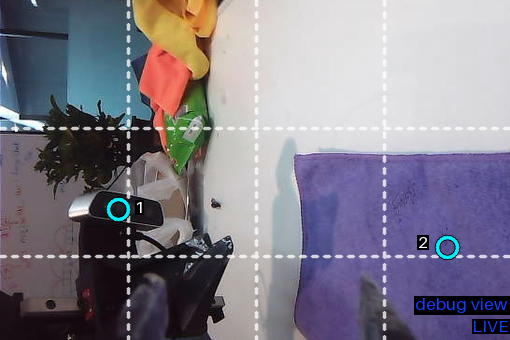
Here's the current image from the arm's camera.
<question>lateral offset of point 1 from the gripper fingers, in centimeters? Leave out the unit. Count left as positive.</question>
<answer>+14.5</answer>
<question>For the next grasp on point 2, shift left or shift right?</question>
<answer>right</answer>
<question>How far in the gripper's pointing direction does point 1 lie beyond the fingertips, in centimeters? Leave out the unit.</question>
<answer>18.8</answer>
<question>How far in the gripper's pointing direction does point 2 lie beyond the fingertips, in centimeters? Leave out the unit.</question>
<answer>9.4</answer>
